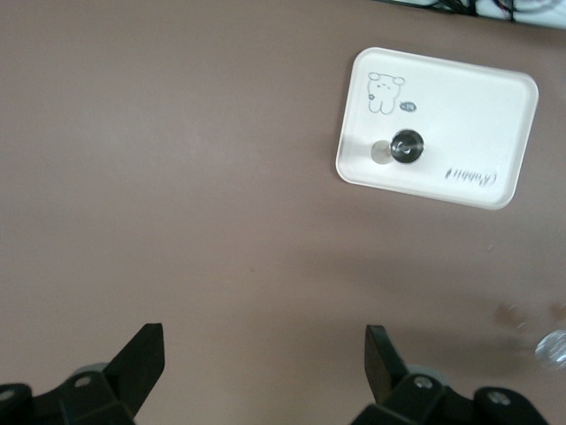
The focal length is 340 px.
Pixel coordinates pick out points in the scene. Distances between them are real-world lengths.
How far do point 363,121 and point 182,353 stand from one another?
51.9 cm

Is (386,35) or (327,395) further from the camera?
(327,395)

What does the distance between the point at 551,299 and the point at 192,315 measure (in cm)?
64.4

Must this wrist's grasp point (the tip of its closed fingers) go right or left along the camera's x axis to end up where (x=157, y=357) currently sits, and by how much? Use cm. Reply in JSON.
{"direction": "left", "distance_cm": 4.5}

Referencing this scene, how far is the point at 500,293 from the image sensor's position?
1.995 ft

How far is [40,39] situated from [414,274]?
74.1cm

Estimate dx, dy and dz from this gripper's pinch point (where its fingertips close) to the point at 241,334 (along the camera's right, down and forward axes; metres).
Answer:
(-0.069, 0.150, 0.451)

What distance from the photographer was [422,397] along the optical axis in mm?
98

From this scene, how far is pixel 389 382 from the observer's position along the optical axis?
11.5 centimetres

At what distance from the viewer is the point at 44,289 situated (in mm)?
605

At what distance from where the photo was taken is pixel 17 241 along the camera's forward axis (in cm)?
59.4

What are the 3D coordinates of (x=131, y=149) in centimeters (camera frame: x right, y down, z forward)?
(-26.1, -11.3, 57.6)

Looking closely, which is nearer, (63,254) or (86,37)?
(86,37)

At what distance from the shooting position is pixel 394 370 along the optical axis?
11.5 centimetres

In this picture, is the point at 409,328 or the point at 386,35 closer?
the point at 386,35

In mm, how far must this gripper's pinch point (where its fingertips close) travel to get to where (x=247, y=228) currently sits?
435

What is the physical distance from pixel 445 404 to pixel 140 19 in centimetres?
65.2

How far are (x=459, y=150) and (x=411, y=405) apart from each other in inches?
22.49

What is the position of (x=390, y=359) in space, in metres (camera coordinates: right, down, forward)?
(0.037, 0.050, 0.120)

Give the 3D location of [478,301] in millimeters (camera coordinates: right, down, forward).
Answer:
(346, 152, 610)

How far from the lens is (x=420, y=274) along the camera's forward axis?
604 mm

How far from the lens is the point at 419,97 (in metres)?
0.567

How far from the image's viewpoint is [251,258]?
600 millimetres

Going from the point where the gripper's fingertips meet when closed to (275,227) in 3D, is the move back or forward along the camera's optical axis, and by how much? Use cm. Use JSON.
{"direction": "forward", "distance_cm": 42.9}

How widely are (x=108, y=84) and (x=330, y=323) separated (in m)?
0.557
